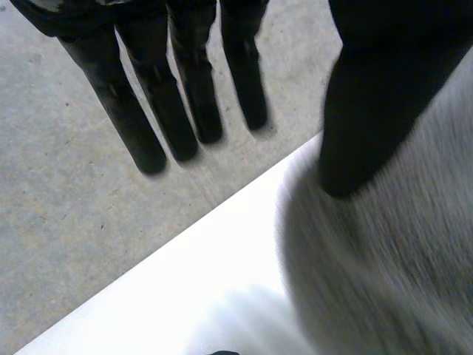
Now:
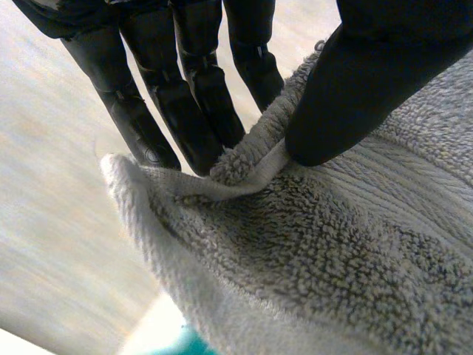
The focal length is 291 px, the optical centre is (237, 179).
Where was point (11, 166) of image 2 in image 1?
out of view
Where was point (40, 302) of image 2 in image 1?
out of view
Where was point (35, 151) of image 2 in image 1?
out of view
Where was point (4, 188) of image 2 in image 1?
out of view
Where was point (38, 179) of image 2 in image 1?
out of view
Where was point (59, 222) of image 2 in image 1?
out of view
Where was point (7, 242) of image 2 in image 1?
out of view
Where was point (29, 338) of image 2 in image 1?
out of view
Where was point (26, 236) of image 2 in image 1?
out of view
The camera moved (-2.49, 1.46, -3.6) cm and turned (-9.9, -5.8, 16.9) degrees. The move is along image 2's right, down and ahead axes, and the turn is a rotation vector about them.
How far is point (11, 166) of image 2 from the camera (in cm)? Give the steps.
Same point in image 1: out of view, so can't triangulate
Depth: about 51.4 cm
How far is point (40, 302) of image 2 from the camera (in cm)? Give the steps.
Same point in image 1: out of view, so can't triangulate
Depth: about 54.8 cm
